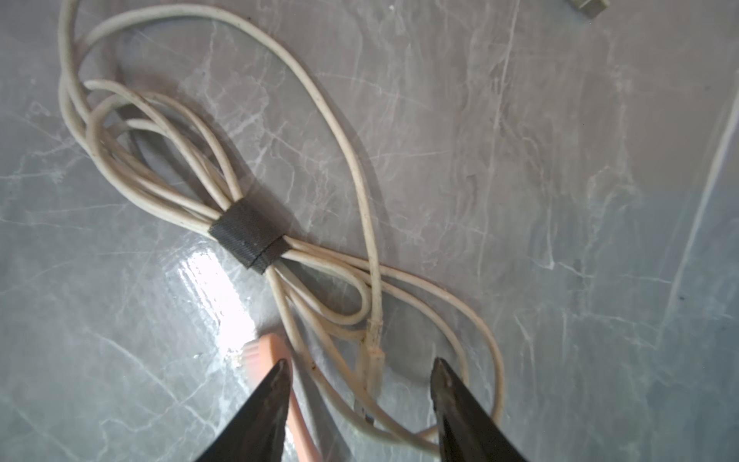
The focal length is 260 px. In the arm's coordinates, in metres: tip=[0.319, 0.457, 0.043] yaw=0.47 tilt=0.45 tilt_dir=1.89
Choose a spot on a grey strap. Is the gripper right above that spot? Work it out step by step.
Grey strap: at (248, 234)
Going straight down, the gripper lands at: (360, 350)
Gap right in the picture ≈ -0.044 m
Gap up in the picture ≈ 0.047 m
Picture right, in the arm's axes = (cos(yaw), sin(yaw)) = (cos(0.47), sin(0.47)) = (0.892, 0.453)
Picture up, in the arm's axes = (-sin(yaw), cos(yaw)) = (-0.453, 0.892)
Move = gap right × picture right + gap up × picture up = -0.044 × (0.892, 0.453) + 0.047 × (-0.453, 0.892) = (-0.061, 0.022) m
New position = tip + move = (0.319, 0.457) + (-0.061, 0.022) = (0.258, 0.479) m
Distance to move = √((-0.061)² + 0.022²) = 0.065 m
Lined up (within 0.02 m)? 0.065 ≥ 0.02, so no
